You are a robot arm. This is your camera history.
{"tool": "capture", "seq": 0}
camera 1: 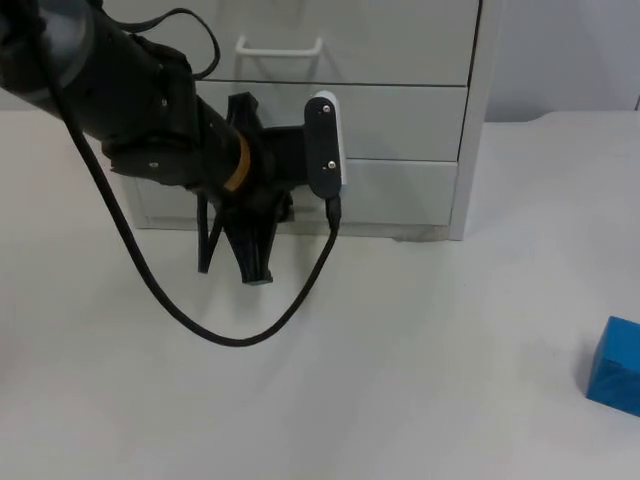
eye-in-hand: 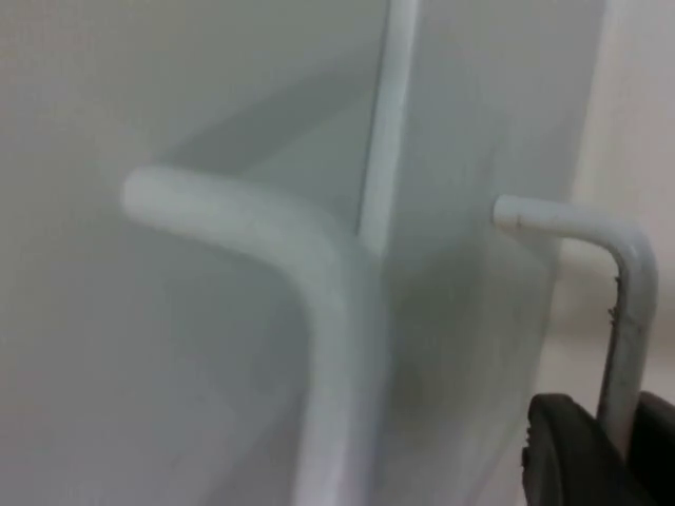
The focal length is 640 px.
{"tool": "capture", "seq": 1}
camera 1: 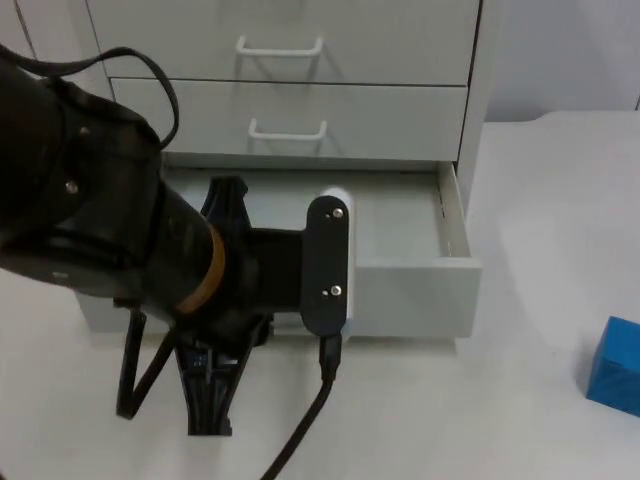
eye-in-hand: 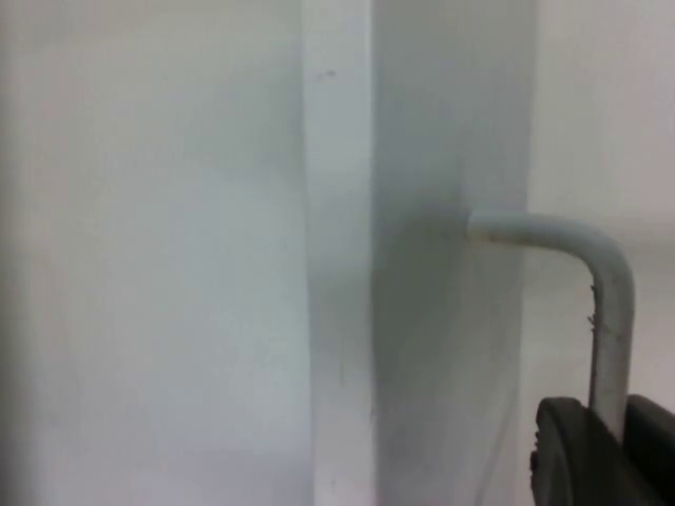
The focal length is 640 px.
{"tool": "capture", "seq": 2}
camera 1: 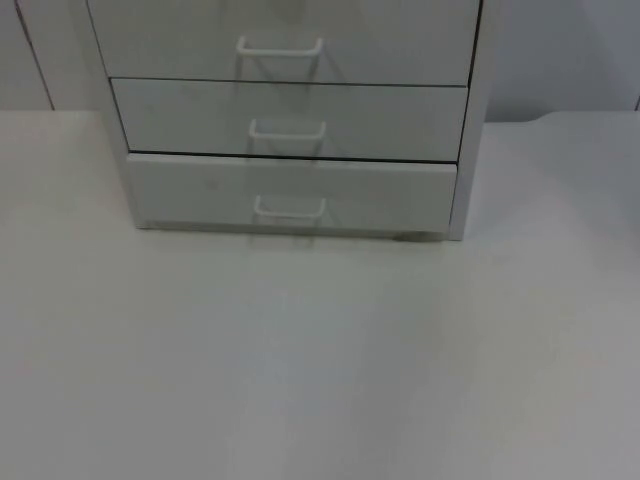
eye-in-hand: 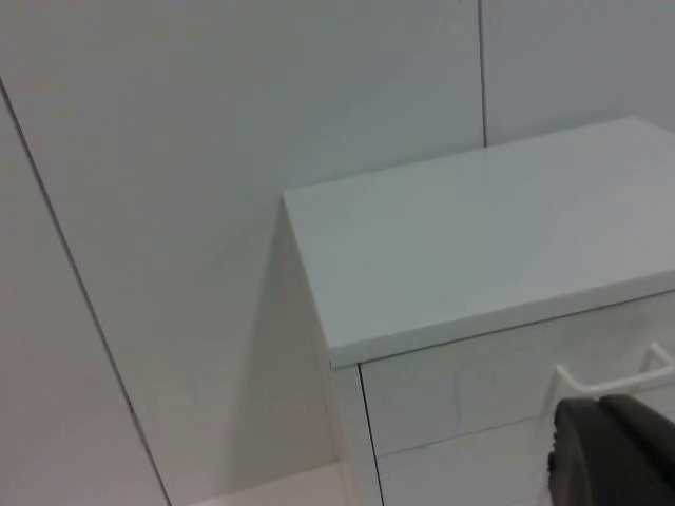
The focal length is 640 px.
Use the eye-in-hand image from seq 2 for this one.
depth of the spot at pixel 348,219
528 millimetres
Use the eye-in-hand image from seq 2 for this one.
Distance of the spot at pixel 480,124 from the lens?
622 millimetres
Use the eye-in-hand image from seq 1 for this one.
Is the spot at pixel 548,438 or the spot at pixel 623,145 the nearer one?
the spot at pixel 548,438
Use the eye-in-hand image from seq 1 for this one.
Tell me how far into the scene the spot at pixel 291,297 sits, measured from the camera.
228 millimetres
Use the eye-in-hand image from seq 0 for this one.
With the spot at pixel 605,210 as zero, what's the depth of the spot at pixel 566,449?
-68 millimetres
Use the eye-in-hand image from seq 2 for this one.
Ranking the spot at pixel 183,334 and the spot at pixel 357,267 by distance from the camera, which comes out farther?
the spot at pixel 183,334
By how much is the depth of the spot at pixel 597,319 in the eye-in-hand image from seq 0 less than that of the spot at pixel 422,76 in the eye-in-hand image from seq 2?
421 millimetres
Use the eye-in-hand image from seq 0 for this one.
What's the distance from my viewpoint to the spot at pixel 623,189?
159 millimetres
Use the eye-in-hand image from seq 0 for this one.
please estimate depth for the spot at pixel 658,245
154 millimetres
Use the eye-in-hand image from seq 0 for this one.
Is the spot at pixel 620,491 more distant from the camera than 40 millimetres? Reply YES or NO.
YES
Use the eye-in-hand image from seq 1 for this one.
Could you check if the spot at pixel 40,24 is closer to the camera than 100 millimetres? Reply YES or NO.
NO
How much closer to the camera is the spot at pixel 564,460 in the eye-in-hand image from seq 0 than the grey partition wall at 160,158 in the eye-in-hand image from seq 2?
466 millimetres
